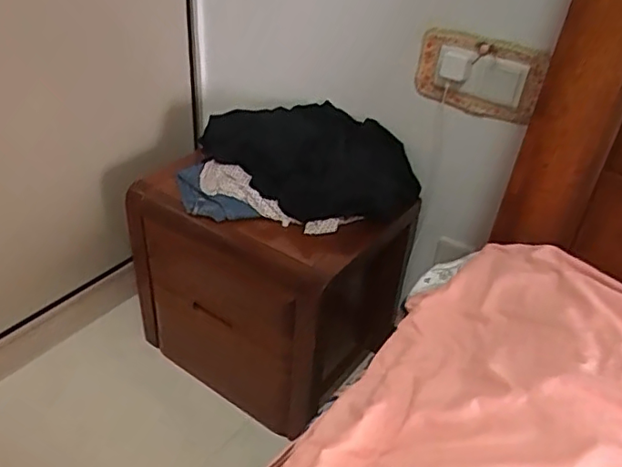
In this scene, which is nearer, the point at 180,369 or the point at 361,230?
the point at 361,230

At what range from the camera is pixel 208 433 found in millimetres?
1482

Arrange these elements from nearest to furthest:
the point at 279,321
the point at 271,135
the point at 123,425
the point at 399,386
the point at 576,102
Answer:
the point at 399,386, the point at 576,102, the point at 279,321, the point at 271,135, the point at 123,425

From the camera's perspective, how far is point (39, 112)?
1.518 meters

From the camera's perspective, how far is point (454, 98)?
47.52 inches

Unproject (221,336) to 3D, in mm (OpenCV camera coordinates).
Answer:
(-202, 231, 1313)

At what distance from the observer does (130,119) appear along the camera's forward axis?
1484 millimetres

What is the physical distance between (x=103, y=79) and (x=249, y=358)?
0.825 metres

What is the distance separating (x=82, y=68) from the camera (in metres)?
1.532

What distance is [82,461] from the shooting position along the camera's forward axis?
1478mm

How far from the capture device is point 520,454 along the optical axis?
61.0 cm

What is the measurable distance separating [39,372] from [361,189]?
102.4 centimetres

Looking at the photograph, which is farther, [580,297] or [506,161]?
[506,161]

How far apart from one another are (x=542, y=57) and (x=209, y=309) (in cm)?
83.0

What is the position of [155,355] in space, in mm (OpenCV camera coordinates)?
(-424, 331, 1577)

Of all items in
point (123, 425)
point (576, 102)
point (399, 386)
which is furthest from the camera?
point (123, 425)

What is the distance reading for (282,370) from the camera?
48.94 inches

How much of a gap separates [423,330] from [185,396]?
0.921 meters

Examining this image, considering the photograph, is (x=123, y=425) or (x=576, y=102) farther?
(x=123, y=425)

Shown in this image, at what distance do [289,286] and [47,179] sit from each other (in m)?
0.773

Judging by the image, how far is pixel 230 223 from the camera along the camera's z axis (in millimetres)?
1212

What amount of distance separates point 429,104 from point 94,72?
0.879 meters

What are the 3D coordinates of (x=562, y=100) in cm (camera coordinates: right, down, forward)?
(36.8, -19.4, 87.8)
